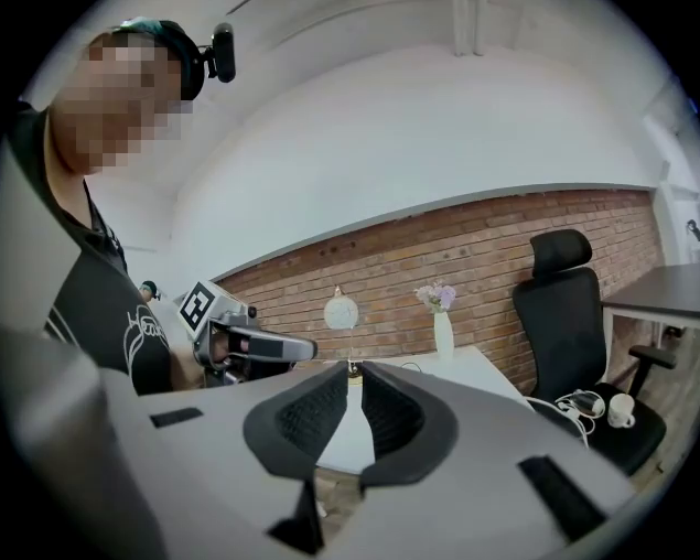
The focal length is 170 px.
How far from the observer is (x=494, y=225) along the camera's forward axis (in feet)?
2.17

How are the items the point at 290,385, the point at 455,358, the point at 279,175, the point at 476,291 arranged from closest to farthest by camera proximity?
1. the point at 290,385
2. the point at 455,358
3. the point at 476,291
4. the point at 279,175

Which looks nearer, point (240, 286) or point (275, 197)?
point (275, 197)

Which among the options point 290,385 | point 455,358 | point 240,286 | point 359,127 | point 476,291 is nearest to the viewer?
point 290,385

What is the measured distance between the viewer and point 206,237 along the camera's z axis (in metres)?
1.26

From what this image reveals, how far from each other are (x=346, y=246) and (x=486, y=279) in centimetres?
75.1

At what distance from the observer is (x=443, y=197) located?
2.061 feet

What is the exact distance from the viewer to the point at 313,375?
0.301 feet

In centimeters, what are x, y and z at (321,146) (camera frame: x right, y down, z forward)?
(-17.5, -81.3, 84.7)

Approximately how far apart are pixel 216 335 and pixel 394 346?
80.5 centimetres

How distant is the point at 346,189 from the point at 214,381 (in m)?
0.87

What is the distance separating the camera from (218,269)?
114.8 centimetres

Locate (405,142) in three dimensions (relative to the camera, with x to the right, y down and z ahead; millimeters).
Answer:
(278, -700, 685)

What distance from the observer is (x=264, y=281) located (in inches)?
45.04

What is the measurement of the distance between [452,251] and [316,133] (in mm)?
1087

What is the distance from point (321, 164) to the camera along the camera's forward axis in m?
0.84

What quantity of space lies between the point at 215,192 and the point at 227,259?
808 mm

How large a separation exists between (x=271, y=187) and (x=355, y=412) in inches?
49.72

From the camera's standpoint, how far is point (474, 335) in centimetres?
67.9

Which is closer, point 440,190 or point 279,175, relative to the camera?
point 440,190

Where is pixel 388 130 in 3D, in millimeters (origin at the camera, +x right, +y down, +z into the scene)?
(207, -811, 714)

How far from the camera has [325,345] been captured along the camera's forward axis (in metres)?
0.95

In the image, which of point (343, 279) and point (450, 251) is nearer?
point (450, 251)
